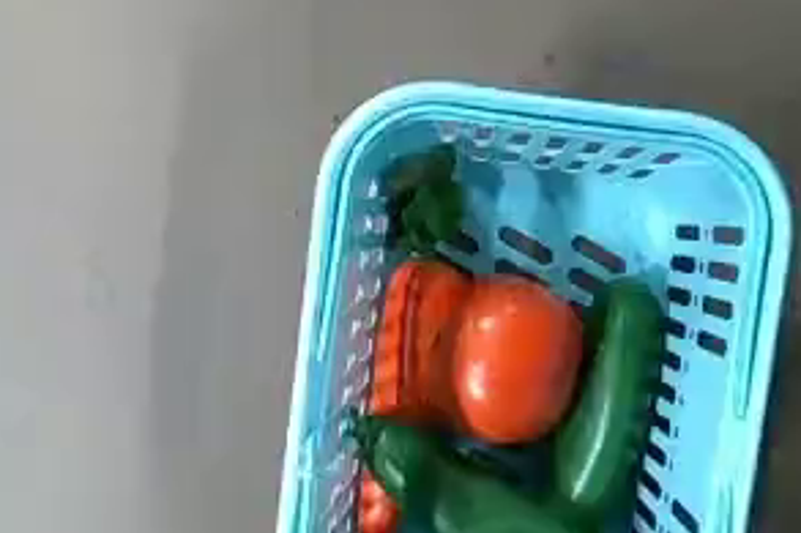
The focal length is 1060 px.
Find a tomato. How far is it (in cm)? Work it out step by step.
Location: (512, 359)
Edges: (506, 443), (526, 280)
Apparent span = sqrt((526 - 506)^2 + (443 - 280)^2) = 164 px
Real span: about 8.3 cm
Depth = focal length * real span / apparent span = 1060 * 8.3 / 164 = 53.6 cm
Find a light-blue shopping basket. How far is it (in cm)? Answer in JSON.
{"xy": [553, 113], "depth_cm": 43.6}
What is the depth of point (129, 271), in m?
0.598
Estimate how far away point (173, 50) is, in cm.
58.4
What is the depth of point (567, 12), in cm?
57.8
